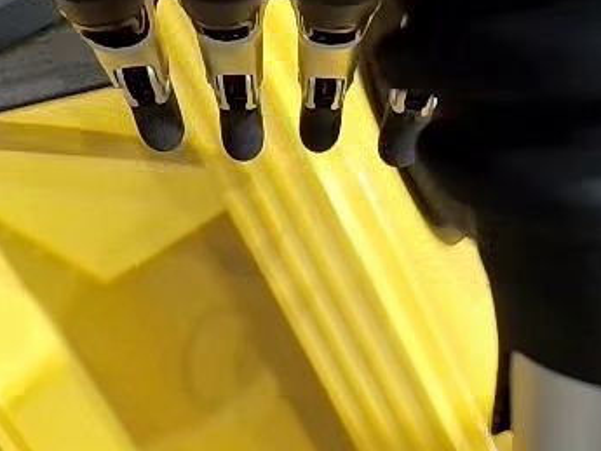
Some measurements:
Depth-wise, the spot at (0, 220) or the spot at (155, 274): which comes first?
The spot at (0, 220).

Measure how far the spot at (155, 274) and the spot at (197, 368) are from each other. Round it. Say it as you would aloud.
Four inches.

From where this photo was taken, how far away is the spot at (145, 215)? Round it. Say it as you would aloud.
Twenty-one inches.

Checking: how far is the spot at (67, 138) from my camera right now? Round it. Say it as you would aloud.
Twenty inches.

What's the camera's distance to the spot at (246, 371)? Round it. Say it as you would aloud.
Twenty-two inches.

what is distance of the spot at (124, 208) to the camera
Round it. Say it as you would aloud.
Twenty inches.

